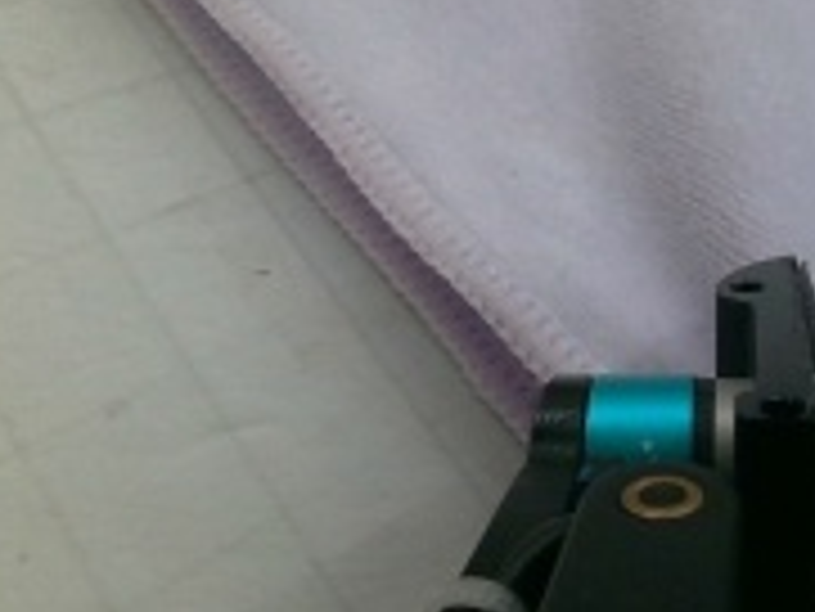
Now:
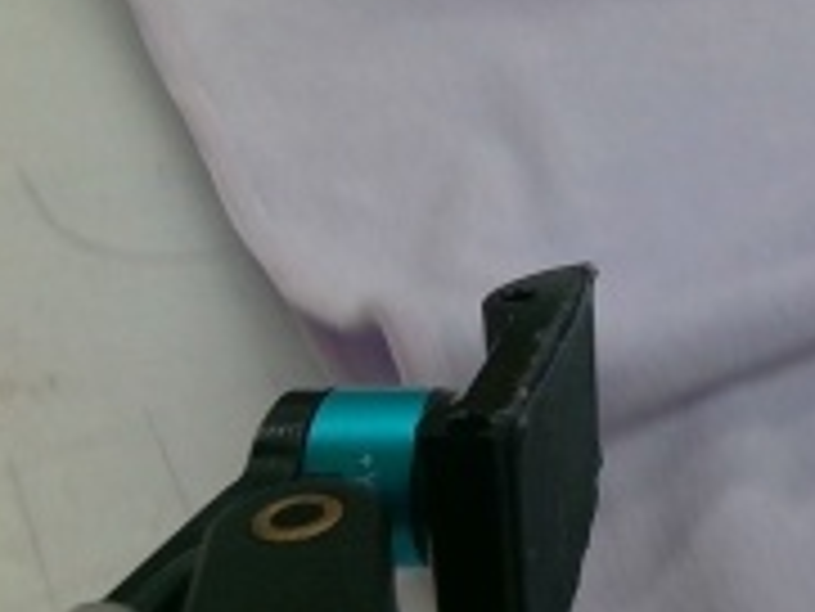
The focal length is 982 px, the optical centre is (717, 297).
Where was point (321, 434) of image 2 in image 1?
on the gripper
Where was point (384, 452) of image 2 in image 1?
on the gripper
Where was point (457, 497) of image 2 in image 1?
on the gripper
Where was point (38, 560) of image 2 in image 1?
out of view
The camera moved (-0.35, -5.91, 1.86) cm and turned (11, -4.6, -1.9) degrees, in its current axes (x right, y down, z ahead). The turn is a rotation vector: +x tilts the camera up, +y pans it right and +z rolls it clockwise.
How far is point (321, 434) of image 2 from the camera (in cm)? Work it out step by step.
Match in image 1: it moves with the camera, so can't triangulate
Depth by eye ≈ 7.8 cm
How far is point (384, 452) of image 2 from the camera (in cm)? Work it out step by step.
Match in image 1: it moves with the camera, so can't triangulate
Depth by eye ≈ 7.7 cm
